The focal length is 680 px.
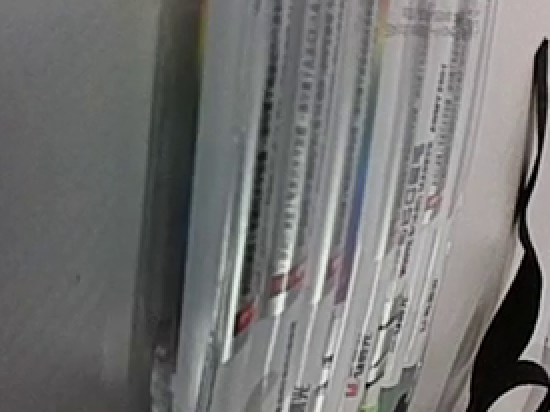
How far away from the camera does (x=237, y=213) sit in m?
0.086

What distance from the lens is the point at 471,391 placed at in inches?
13.03

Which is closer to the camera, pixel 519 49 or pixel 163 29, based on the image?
pixel 163 29

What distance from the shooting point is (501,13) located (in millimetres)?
216

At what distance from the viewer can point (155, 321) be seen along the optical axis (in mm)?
94

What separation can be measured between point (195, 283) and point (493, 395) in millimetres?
273

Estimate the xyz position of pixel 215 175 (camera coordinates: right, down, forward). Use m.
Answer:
(-0.007, -0.004, 0.085)

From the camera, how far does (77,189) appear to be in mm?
76

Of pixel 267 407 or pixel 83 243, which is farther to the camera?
pixel 267 407

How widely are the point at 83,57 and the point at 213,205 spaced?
25 mm

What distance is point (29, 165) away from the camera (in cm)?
6.8

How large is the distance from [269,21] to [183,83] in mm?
14

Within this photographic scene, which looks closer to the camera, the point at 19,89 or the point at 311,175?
the point at 19,89

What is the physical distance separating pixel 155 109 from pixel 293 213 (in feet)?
0.087

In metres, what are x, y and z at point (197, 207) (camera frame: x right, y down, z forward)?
(-0.010, 0.000, 0.087)

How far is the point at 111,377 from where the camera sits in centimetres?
9.0

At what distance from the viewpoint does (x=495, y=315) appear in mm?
346

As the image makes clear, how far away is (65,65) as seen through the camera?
0.069m

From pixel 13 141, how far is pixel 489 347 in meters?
0.312

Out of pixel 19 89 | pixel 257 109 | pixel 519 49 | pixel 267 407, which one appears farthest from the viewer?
pixel 519 49

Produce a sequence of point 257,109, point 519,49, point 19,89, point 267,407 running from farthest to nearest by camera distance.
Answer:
point 519,49
point 267,407
point 257,109
point 19,89

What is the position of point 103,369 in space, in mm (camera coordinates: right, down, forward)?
(-23, 22, 88)

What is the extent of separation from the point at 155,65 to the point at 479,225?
19.8cm
